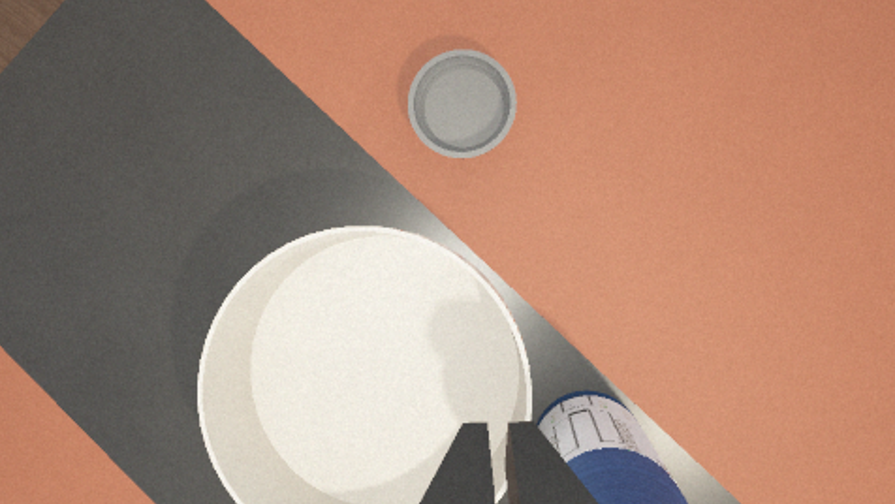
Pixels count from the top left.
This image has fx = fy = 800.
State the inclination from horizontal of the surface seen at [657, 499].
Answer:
63°
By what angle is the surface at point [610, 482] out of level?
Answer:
64°
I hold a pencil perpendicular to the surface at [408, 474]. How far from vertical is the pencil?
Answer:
0°
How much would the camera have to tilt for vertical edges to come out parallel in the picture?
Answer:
85°
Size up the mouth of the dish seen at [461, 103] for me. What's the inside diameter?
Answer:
5.8 centimeters
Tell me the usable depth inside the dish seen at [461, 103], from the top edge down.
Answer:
1.7 centimeters
